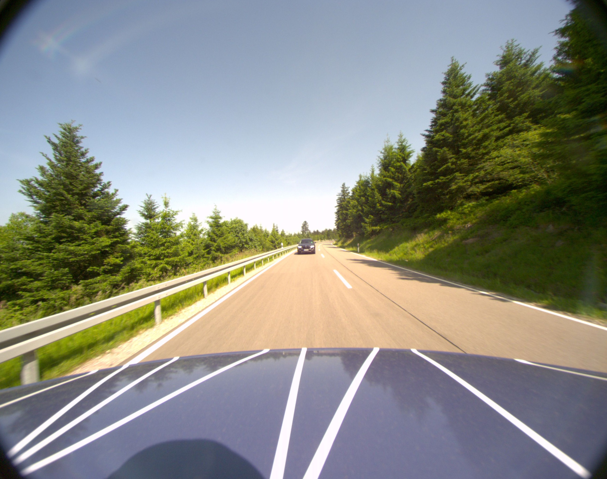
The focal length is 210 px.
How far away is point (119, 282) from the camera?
412 inches

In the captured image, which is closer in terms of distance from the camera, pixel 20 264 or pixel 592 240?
pixel 592 240

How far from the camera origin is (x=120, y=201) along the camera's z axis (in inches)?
493

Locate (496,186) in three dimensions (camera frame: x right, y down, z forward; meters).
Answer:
(13.45, -3.92, 14.93)

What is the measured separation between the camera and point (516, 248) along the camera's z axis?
8527 millimetres

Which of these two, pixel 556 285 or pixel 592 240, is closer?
pixel 556 285

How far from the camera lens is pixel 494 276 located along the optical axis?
8306mm

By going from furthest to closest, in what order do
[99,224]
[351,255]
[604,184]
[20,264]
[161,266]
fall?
[351,255]
[161,266]
[99,224]
[20,264]
[604,184]

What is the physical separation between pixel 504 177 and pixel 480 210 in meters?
6.23

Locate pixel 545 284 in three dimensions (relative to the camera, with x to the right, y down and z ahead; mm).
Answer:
(7369, 1316, 6525)

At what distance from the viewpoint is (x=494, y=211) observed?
11175 mm

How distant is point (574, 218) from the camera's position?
7711 mm

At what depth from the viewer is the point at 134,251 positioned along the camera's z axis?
1356 centimetres

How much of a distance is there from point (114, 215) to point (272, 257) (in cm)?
1090

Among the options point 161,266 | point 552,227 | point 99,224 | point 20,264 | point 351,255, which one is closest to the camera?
point 552,227

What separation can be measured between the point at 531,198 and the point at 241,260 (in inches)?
554

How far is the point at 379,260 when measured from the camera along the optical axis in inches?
628

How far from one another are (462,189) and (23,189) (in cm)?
2457

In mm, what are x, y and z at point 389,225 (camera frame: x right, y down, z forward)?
(11304, -2240, 28359)

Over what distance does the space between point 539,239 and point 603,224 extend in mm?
1551

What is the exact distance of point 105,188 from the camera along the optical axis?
39.0 feet

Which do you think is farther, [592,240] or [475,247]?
[475,247]

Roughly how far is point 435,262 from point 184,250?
63.1 feet
